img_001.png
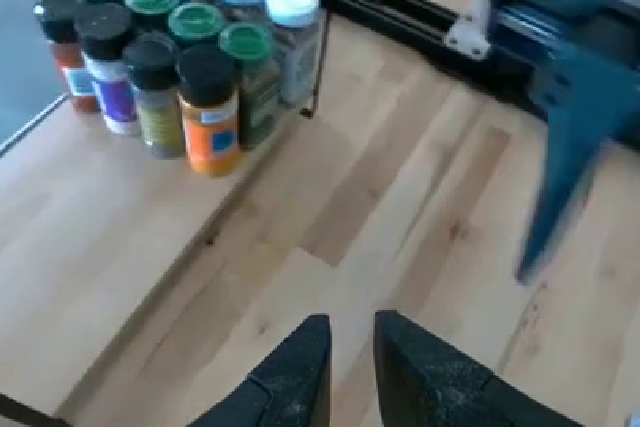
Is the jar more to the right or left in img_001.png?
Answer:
left
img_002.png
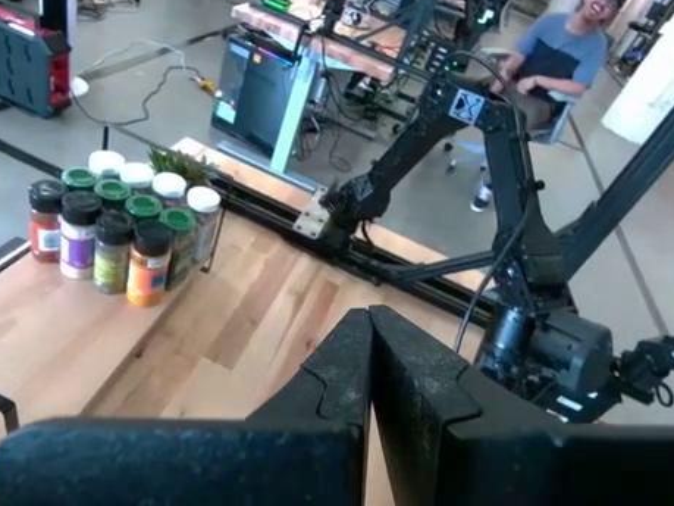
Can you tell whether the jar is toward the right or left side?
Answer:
left
